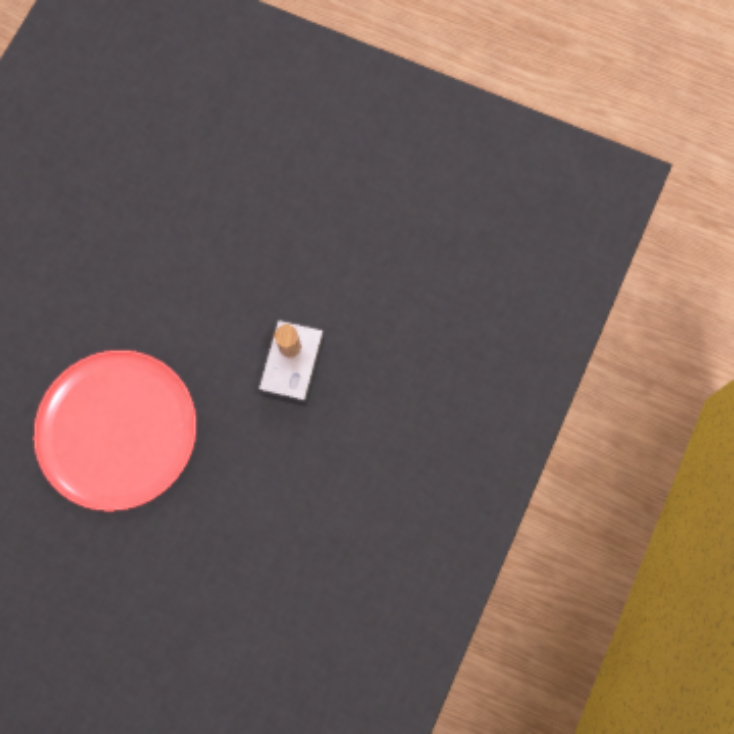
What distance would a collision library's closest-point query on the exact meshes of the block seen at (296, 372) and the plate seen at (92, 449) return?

0.067 meters

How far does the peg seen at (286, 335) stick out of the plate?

0.037 meters

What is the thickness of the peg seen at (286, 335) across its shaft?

0.022 meters

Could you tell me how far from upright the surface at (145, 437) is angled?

90 deg

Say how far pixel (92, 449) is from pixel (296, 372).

0.213 meters

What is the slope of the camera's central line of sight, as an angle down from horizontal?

75 deg

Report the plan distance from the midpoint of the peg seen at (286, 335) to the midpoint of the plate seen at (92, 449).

0.186 meters

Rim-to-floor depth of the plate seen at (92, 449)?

0.009 meters

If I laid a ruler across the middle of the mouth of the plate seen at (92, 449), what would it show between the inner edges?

0.153 meters

